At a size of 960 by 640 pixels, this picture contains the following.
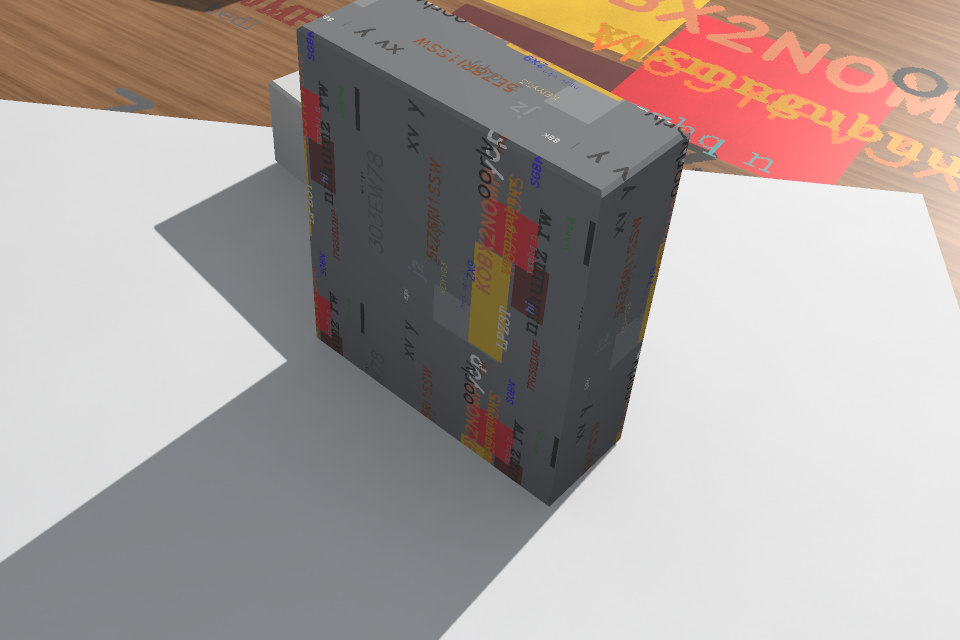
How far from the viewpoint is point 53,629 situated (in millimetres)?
205

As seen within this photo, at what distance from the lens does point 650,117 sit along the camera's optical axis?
7.45 inches

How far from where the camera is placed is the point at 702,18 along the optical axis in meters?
0.391

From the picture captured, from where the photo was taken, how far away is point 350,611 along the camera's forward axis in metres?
0.211

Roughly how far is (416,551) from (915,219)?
0.590 ft

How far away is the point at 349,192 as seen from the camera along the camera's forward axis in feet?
0.725

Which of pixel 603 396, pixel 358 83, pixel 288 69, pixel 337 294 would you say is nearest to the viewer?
pixel 358 83

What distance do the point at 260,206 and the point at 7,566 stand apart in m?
0.120

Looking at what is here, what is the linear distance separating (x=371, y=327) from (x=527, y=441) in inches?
1.78

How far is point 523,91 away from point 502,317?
43mm

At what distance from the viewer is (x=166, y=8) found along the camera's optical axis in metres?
0.375

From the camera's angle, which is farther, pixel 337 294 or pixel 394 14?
pixel 337 294

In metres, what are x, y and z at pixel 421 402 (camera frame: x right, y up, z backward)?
(-0.013, -0.018, -0.244)

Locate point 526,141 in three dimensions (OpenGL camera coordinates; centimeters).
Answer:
(0.8, 3.0, -18.2)

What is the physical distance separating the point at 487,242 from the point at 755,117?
17.9cm

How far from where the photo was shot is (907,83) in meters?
0.368

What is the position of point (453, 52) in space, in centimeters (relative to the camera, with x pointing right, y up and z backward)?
(-0.5, 4.9, -20.1)

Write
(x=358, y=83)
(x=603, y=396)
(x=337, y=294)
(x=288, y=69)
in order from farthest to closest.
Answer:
(x=288, y=69)
(x=337, y=294)
(x=603, y=396)
(x=358, y=83)

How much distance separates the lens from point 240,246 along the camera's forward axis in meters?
0.286

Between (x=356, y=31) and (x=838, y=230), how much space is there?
16.2cm

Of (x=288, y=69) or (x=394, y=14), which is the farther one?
(x=288, y=69)

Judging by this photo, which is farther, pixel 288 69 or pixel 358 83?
pixel 288 69

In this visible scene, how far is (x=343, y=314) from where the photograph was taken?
0.248 metres
